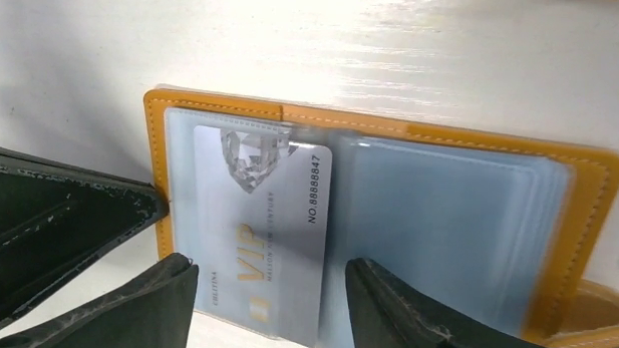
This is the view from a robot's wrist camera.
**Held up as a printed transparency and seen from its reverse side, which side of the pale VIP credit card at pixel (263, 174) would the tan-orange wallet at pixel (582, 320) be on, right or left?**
left

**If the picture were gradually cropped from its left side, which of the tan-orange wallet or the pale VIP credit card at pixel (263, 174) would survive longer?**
the tan-orange wallet

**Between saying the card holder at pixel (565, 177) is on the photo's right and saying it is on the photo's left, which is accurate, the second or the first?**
the first

